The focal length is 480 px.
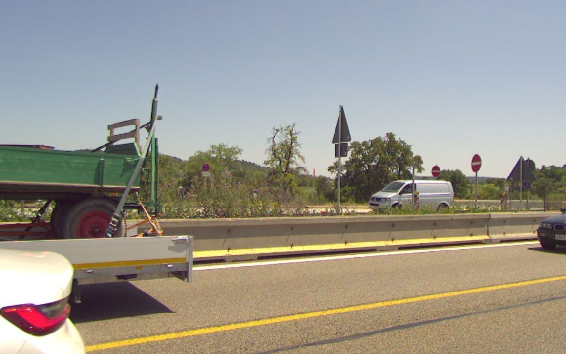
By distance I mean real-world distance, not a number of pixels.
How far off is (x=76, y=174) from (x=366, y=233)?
7710mm

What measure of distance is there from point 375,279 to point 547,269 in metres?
3.61

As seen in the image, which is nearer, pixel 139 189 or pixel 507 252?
pixel 139 189

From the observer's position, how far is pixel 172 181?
5.97 meters

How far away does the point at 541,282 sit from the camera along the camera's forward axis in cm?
789

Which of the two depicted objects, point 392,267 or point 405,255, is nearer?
point 392,267

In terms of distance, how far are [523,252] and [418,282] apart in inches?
198

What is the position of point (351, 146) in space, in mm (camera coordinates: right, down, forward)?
(10992, -4707, 78885)

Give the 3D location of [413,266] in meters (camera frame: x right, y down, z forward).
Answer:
(2.38, 1.58, 8.98)

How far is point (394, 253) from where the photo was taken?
35.1ft

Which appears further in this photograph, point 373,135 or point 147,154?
point 373,135

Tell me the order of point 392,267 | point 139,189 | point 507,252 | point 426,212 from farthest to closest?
point 426,212 > point 507,252 > point 392,267 > point 139,189

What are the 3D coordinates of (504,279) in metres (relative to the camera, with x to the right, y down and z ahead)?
(3.62, 1.61, 8.16)

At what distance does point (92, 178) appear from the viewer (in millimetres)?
5314

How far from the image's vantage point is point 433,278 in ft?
26.3

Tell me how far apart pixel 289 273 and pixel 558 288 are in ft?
13.2

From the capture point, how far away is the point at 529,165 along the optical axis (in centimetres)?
2314

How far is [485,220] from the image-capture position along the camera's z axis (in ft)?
46.2

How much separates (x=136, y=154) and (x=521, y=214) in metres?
13.0

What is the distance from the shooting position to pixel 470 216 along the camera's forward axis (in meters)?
13.7

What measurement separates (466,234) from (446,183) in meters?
15.4

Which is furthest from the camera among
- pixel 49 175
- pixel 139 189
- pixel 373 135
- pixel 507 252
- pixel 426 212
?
pixel 373 135

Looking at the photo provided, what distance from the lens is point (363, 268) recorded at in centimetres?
862
